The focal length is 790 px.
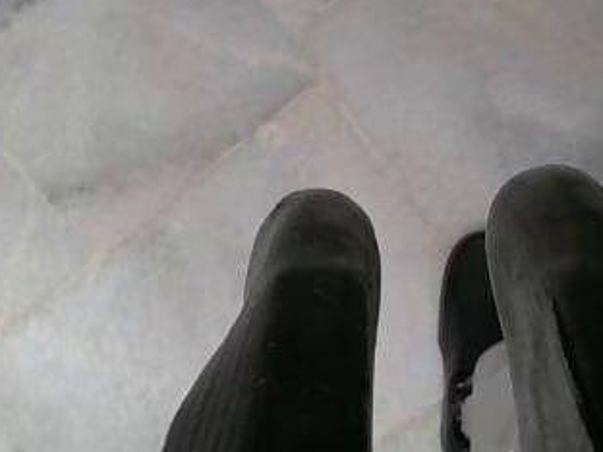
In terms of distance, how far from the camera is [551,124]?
0.62 meters

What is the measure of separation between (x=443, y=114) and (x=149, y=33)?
251mm

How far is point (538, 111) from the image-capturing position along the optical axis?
0.62m

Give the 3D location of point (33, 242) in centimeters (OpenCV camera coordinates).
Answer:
(-22.3, 1.3, 69.3)

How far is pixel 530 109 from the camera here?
62.1 centimetres

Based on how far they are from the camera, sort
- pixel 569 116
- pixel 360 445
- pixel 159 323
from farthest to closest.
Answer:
pixel 159 323 → pixel 569 116 → pixel 360 445

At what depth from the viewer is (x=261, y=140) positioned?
2.150 feet

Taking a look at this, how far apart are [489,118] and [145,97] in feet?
0.93

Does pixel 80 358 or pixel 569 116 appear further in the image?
pixel 80 358

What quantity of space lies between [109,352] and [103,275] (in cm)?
6.5

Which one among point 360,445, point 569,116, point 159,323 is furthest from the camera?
point 159,323

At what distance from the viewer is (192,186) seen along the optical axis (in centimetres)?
66.8

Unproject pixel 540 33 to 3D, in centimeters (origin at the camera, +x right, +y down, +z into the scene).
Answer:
(19.1, -15.4, 61.8)

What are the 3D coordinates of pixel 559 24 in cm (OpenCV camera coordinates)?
(20.7, -16.2, 61.5)

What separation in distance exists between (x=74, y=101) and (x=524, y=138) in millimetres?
373

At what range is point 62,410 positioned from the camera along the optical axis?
699 mm

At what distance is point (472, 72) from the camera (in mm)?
627

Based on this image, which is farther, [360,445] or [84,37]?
[84,37]

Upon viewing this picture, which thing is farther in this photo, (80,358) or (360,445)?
(80,358)

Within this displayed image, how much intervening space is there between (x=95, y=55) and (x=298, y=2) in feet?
0.57

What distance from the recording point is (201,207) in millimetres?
667

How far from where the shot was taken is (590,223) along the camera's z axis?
3.24 inches

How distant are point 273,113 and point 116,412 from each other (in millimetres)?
283
